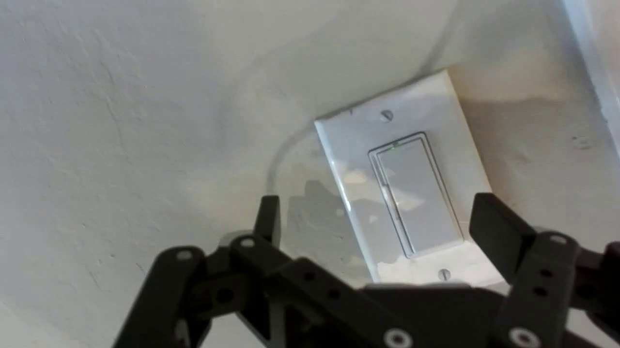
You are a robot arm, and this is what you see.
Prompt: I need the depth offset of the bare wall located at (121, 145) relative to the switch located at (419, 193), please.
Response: 4.0 cm

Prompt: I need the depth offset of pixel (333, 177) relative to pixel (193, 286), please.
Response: 11.3 cm

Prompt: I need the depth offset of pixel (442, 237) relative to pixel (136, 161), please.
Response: -3.9 cm

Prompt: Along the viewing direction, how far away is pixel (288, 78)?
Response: 21.3 cm

